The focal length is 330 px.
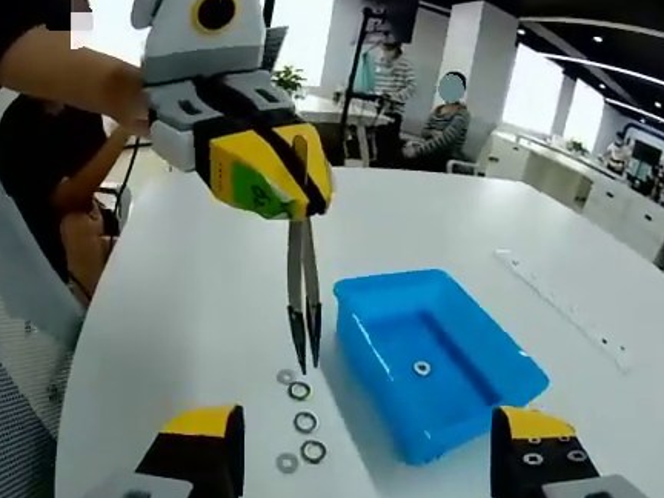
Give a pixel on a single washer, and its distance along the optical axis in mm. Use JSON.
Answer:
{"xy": [423, 368], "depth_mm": 264}

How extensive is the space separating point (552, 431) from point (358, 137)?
2.392 m

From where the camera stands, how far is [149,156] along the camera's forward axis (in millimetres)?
3410

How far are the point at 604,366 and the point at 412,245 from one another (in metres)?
0.323

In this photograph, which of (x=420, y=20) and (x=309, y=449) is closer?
(x=309, y=449)

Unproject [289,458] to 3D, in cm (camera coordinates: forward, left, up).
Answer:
(18.4, 3.2, -13.9)

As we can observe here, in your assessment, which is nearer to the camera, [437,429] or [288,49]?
[437,429]

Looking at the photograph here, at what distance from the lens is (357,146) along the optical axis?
2.402 meters

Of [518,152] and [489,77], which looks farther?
[489,77]

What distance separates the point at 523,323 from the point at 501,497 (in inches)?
13.07

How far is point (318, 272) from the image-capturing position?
38.7 centimetres

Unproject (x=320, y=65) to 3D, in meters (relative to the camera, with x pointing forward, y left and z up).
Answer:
(3.877, 0.217, 2.470)

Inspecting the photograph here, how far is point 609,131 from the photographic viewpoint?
426.9cm

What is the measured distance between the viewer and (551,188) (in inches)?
106.11

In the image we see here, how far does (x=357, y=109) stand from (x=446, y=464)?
227.5 cm

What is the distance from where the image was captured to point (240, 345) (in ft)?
0.897

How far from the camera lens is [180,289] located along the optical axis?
32.9cm

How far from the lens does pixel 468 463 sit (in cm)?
18.2
